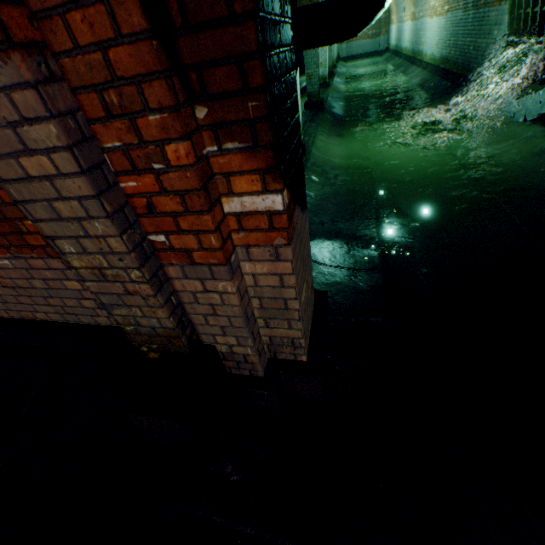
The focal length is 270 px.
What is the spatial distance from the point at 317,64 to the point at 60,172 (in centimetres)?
1037

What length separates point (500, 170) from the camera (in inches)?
184

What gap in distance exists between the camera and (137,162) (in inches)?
41.1

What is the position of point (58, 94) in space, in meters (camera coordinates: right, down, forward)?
(-0.72, -0.60, 0.92)

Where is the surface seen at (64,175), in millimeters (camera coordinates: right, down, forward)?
(-790, -367, 1034)

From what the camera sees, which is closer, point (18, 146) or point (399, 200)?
point (18, 146)

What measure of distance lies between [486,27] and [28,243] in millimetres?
11314

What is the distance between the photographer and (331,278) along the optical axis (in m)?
3.19

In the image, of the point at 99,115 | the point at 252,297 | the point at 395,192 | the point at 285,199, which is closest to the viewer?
the point at 99,115

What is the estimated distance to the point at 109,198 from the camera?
113 cm

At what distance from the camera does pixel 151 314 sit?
61.3 inches

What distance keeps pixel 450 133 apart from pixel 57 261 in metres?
8.11

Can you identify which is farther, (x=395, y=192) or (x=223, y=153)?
(x=395, y=192)

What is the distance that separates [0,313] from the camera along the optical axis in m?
2.38

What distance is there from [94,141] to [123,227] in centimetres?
35

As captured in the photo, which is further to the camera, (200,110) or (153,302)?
(153,302)

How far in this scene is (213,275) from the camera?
1.36m

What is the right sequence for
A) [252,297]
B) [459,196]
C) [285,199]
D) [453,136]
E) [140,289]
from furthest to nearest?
[453,136], [459,196], [252,297], [140,289], [285,199]

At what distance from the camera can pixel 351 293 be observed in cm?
300

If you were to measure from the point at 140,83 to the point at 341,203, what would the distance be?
4073 millimetres

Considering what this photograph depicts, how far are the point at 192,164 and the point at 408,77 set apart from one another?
17078mm

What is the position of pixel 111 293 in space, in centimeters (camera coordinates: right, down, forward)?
(-89, 11, 150)

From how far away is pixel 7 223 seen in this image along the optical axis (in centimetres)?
159
